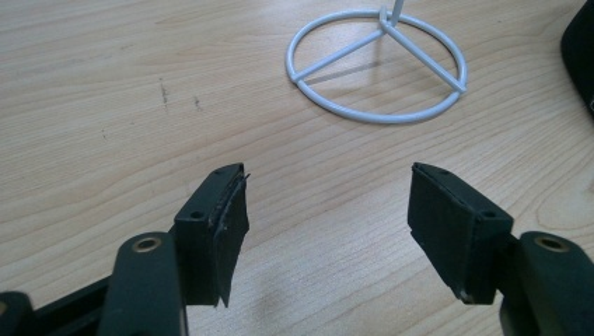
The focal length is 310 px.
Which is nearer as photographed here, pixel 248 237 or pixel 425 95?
pixel 248 237

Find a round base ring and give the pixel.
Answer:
[378, 66]

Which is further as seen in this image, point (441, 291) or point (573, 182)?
point (573, 182)

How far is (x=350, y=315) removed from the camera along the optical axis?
0.14 meters

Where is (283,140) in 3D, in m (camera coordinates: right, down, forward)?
(-0.009, -0.018, 0.194)

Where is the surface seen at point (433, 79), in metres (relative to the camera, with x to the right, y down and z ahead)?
(0.101, -0.066, 0.225)

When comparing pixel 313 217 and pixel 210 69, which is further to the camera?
pixel 210 69

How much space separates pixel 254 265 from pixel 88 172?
118 millimetres

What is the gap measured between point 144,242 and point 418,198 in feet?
0.25

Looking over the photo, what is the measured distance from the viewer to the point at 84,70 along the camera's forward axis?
0.24 metres

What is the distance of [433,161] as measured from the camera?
0.18 m

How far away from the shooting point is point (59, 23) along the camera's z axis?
277 mm

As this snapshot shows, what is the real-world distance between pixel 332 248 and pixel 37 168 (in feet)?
0.60

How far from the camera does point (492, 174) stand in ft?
0.58

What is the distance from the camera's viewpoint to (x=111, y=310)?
0.165 feet

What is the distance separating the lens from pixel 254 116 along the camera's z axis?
0.21m

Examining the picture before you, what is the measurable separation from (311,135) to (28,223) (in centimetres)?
16.7

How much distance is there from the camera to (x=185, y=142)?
19.4 cm
